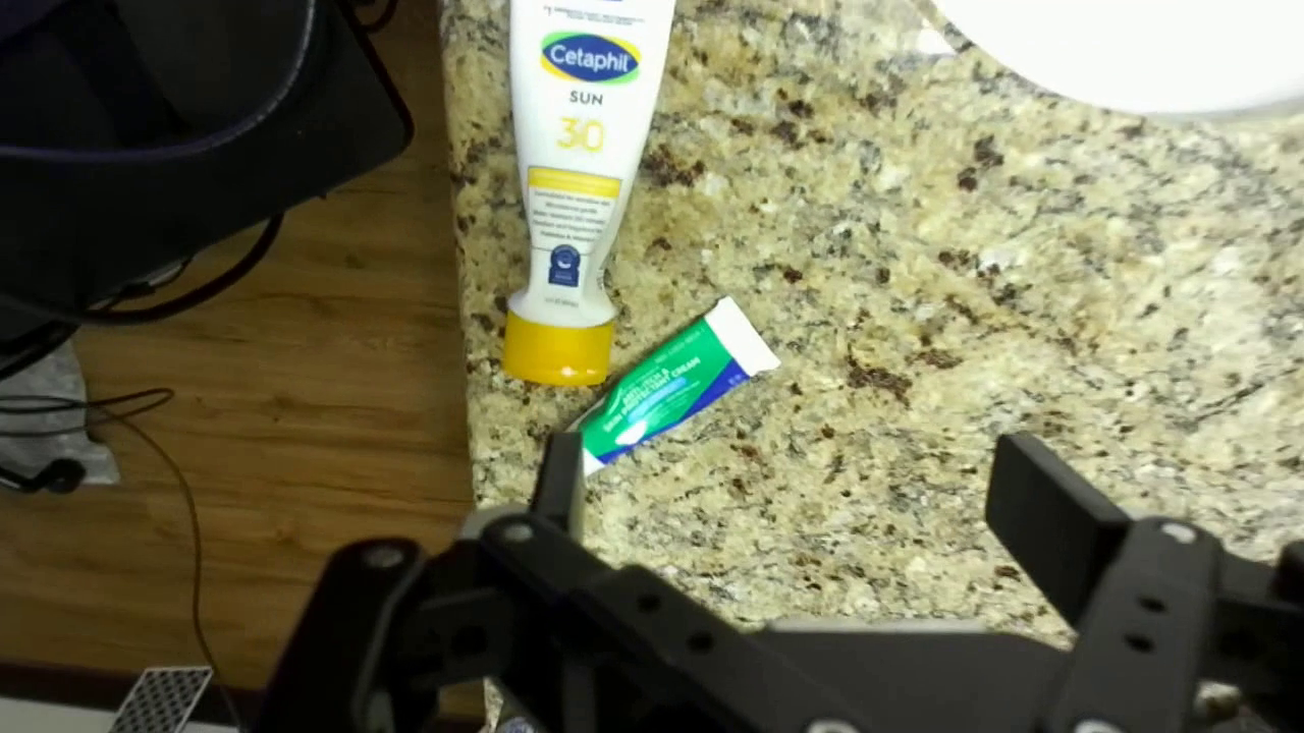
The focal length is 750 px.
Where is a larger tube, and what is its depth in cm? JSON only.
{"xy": [585, 153], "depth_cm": 28.0}
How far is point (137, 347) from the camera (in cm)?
135.6
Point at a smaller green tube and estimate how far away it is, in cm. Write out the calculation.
Pixel: (666, 393)
Opposite edges: (646, 357), (684, 421)
Apparent size = sqrt((684 - 646)^2 + (421 - 357)^2) = 74 px
True size ≈ 3.5 cm
Distance from the camera = focal length * true size / apparent size = 750 * 3.5 / 74 = 35.5 cm
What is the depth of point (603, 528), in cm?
39.3
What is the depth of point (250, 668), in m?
1.78
